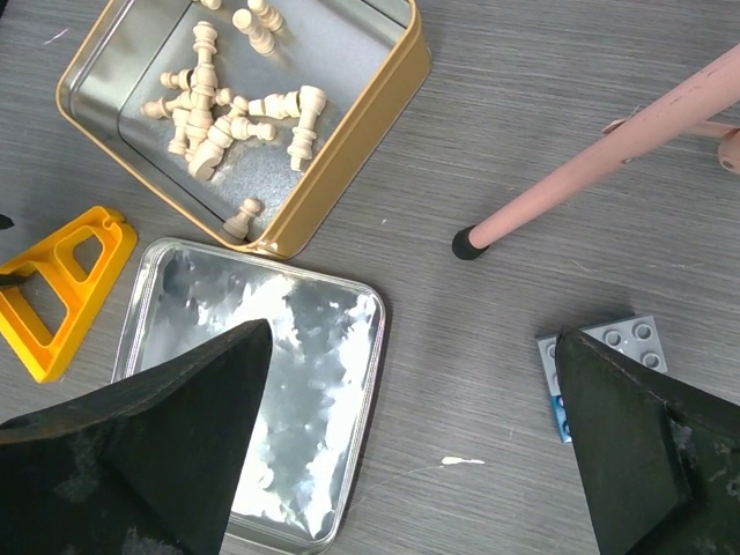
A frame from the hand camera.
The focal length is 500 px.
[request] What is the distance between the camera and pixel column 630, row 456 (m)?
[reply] ~0.093 m
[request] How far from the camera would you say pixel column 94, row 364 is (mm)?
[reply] ~394 mm
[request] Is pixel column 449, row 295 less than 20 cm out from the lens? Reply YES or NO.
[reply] NO
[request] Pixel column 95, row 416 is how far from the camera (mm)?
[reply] ~83 mm
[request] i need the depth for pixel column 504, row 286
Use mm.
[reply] ~316 mm
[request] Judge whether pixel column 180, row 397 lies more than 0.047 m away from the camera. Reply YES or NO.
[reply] YES
